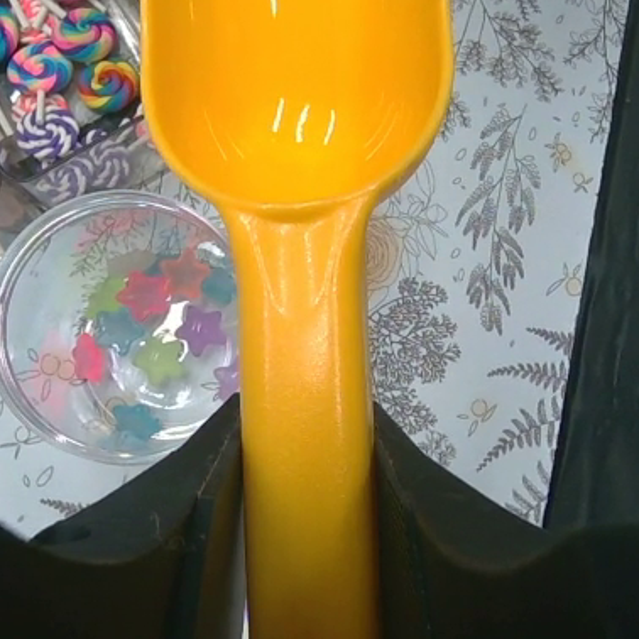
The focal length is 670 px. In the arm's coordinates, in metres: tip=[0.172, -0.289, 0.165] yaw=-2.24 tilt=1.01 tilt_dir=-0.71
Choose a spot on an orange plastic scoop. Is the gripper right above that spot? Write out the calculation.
Orange plastic scoop: at (300, 41)
Where the gripper would land: (305, 410)
Gap right in the picture ~ -0.004 m
Gap up in the picture ~ 0.079 m
Picture right, in the arm's axes = (cos(yaw), sin(yaw)) = (cos(-2.24), sin(-2.24)) = (-0.620, -0.784)
Picture up, in the arm's axes = (-sin(yaw), cos(yaw)) = (0.784, -0.620)
Move = gap right * picture right + gap up * picture up = -0.004 * (-0.620, -0.784) + 0.079 * (0.784, -0.620) = (0.064, -0.046) m
Goal = tip + move = (0.172, -0.289) + (0.064, -0.046) = (0.236, -0.335) m
Distance to move = sqrt(0.064**2 + (-0.046)**2) = 0.079 m
Lined up (within 0.02 m)? 0.079 >= 0.02, so no
